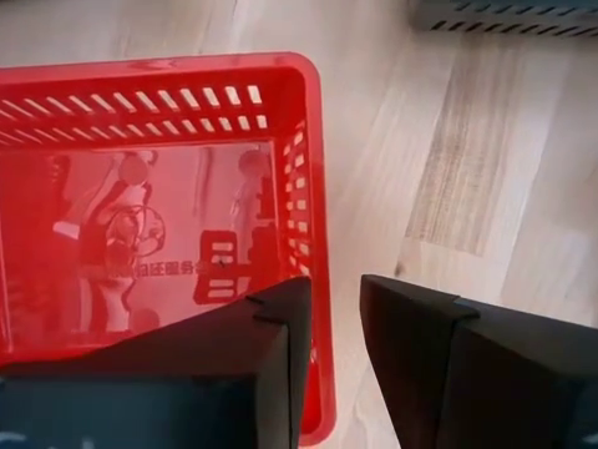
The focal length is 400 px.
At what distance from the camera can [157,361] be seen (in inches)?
1.70

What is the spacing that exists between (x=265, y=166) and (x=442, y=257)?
85 mm

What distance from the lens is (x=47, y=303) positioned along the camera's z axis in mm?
175

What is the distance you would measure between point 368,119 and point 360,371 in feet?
0.352

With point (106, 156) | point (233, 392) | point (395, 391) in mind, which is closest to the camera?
point (233, 392)

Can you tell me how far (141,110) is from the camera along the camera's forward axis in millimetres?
134

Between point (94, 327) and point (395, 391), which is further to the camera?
point (94, 327)

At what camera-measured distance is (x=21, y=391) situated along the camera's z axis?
3.6 cm

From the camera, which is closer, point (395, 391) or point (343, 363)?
point (395, 391)

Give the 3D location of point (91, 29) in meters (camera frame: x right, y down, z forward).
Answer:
(-0.084, -0.079, 0.162)

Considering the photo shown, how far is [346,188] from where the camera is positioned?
16.9cm

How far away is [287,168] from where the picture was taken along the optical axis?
165 millimetres

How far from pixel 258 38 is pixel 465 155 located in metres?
0.099

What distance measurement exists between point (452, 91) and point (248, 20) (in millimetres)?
90

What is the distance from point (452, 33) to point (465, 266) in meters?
0.099

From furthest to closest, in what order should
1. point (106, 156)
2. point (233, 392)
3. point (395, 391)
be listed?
point (106, 156) → point (395, 391) → point (233, 392)

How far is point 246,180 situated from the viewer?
0.170m

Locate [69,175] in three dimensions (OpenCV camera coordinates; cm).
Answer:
(-9.7, -2.1, 16.8)

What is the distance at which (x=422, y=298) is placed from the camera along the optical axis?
7.4 centimetres

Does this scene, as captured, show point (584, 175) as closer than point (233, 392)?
No

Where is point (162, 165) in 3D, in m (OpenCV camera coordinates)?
(-0.057, -0.025, 0.168)

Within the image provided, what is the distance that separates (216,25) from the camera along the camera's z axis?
0.539 feet
